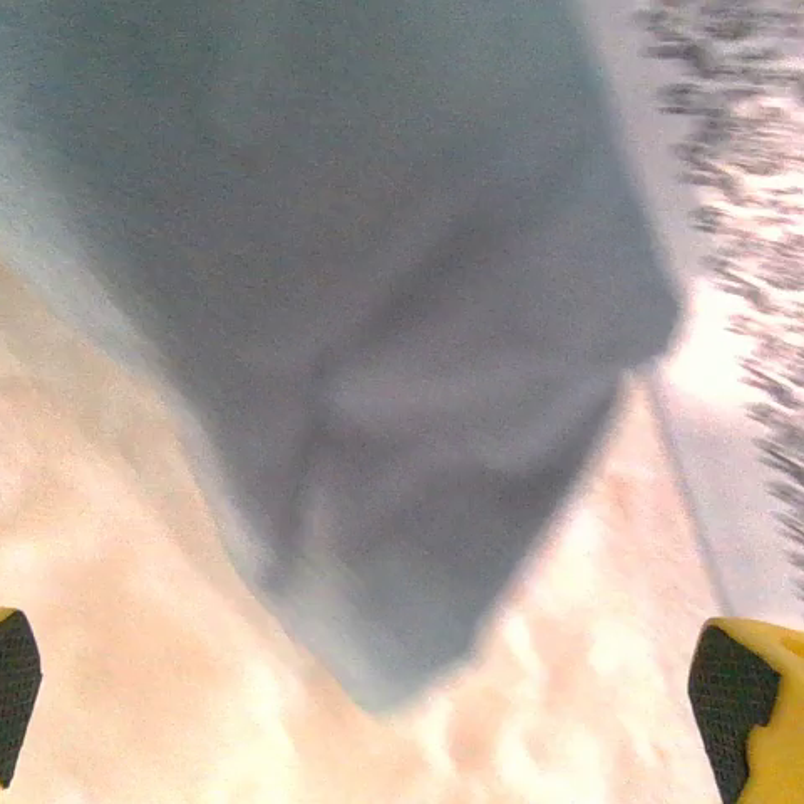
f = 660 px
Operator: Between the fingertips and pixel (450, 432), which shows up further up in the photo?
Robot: pixel (450, 432)
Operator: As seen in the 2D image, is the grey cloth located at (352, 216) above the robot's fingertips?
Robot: yes
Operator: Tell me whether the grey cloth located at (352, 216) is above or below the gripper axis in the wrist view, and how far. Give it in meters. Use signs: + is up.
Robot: 0.042
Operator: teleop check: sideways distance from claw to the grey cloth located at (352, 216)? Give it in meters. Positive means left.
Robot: 0.003
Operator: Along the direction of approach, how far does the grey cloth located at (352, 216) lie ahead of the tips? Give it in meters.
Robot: 0.101
